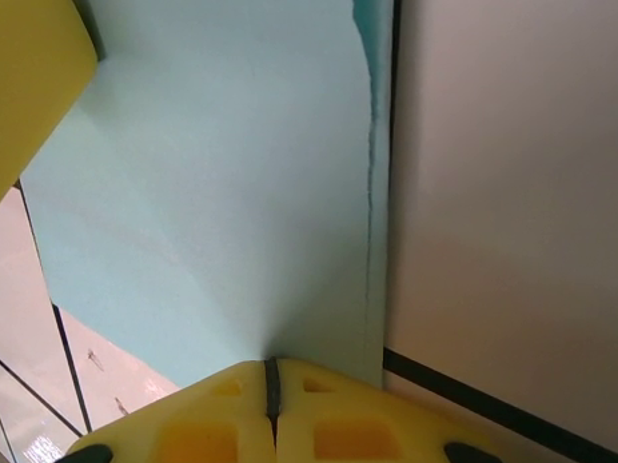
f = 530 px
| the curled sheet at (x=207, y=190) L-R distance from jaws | Left 0.012 m |
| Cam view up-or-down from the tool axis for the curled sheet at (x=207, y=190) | Up |
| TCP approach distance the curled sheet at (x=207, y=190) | 0.011 m |
